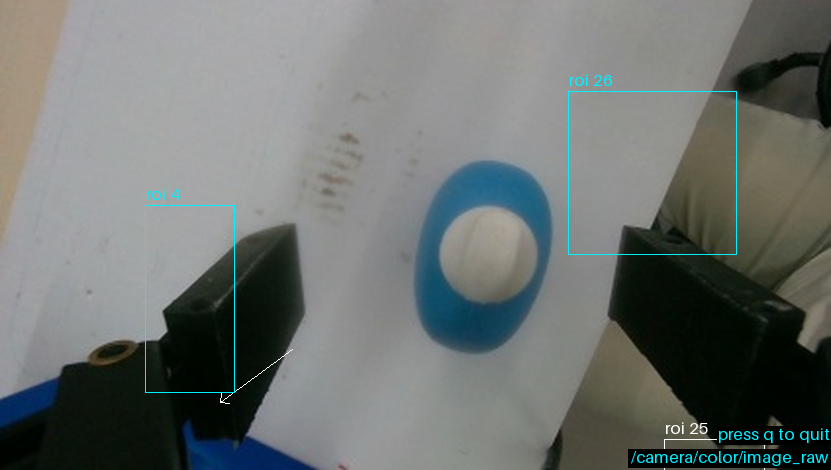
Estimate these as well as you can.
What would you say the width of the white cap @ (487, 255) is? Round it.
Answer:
0.03 m
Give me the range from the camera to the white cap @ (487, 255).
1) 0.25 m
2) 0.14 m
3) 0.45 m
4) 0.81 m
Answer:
2
